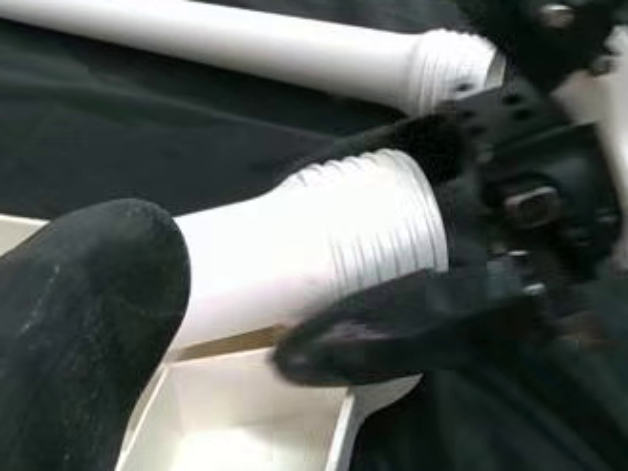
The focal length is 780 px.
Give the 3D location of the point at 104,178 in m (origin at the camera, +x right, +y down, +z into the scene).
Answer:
(-0.086, -0.024, 0.322)

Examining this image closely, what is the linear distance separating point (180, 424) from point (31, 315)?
0.16m

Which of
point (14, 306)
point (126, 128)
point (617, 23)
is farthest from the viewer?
point (126, 128)

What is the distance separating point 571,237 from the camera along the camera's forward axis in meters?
0.20

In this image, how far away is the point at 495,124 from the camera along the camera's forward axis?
0.21 m

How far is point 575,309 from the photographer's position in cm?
20.9

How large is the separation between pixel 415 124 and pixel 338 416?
0.289 feet

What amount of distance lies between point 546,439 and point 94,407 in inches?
6.93

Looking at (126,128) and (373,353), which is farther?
(126,128)

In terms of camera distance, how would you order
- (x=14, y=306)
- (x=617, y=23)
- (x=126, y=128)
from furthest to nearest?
(x=126, y=128) > (x=617, y=23) > (x=14, y=306)

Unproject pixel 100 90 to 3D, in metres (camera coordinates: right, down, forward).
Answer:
(-0.102, -0.070, 0.373)

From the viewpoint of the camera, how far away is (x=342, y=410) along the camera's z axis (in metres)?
0.20

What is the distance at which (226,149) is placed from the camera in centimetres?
34.0

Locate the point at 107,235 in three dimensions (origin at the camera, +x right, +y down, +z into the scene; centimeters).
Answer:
(-2.2, 0.0, 8.5)

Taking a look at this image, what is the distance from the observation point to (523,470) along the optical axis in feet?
0.71

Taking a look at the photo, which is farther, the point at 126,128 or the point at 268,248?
the point at 126,128

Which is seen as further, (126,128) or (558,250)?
(126,128)

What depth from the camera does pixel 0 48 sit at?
16.11 inches

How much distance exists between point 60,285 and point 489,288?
13.6 cm

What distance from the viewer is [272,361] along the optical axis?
21.4 centimetres

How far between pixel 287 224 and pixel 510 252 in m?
0.06

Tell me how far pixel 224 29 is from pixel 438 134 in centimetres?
18.8

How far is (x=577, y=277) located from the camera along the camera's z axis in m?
0.21
